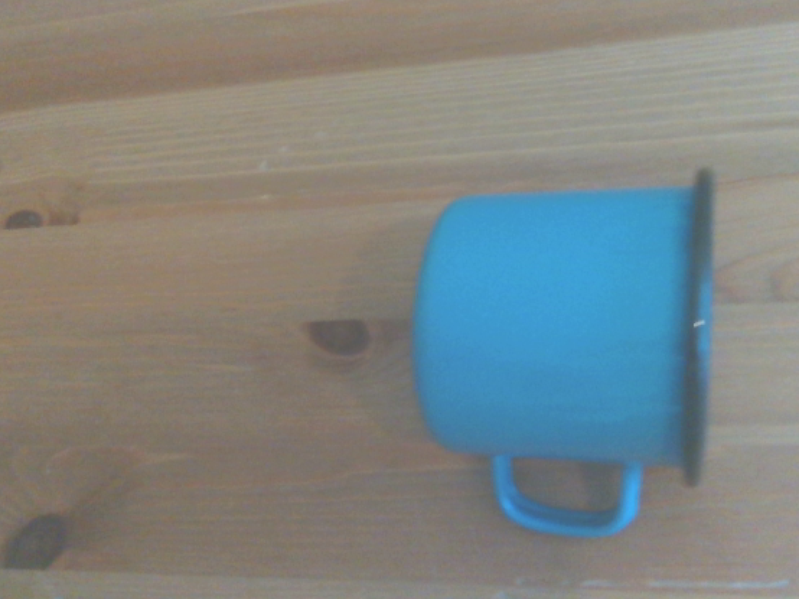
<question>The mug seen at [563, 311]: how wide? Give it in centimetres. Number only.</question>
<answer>7.9</answer>
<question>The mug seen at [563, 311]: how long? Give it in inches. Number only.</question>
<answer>4.4</answer>
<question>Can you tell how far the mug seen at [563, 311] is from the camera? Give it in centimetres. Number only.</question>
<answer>23.6</answer>
